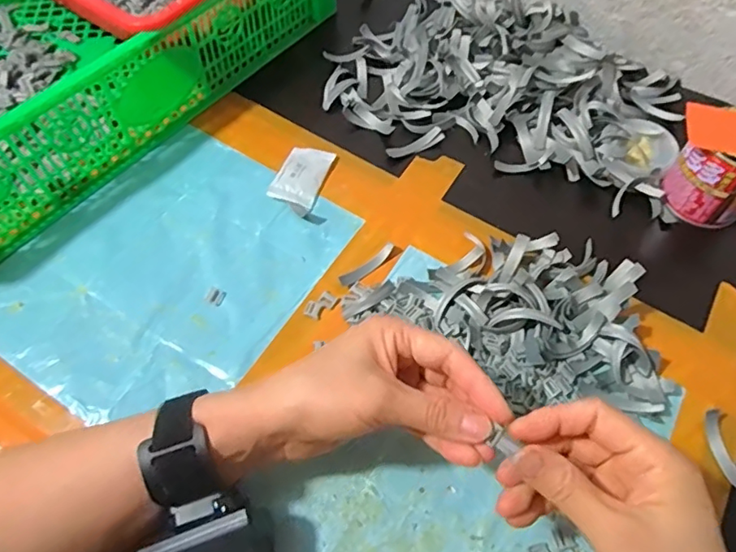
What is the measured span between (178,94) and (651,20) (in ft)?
1.471

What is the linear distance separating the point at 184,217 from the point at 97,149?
0.319 feet

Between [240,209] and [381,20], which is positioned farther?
[381,20]

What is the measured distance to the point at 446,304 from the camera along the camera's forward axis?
39.9cm

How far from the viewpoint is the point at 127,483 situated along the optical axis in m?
0.294

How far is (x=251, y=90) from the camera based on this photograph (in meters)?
0.542

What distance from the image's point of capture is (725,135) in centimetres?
41.0

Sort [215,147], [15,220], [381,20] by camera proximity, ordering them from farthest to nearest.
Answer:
1. [381,20]
2. [215,147]
3. [15,220]

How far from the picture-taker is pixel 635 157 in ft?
1.552

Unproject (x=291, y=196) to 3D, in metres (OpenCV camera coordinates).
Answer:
(-0.064, -0.066, 0.459)

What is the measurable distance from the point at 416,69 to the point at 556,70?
0.132 m

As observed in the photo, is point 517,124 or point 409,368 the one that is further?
point 517,124

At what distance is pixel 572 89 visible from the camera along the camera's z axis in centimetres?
49.8

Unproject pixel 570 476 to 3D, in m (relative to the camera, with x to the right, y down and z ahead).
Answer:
(0.098, 0.097, 0.264)

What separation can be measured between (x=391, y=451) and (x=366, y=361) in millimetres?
93

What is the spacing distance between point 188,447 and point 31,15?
54.2 cm

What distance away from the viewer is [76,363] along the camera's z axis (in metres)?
0.387

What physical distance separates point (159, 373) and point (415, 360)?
18.7cm

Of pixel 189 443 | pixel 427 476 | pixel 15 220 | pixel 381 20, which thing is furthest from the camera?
pixel 381 20

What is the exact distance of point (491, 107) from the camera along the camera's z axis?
50.8cm

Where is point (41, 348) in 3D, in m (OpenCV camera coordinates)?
(-0.234, 0.052, 0.392)

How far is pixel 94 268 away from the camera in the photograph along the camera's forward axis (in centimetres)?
42.8

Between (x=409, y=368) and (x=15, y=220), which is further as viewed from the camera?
(x=15, y=220)
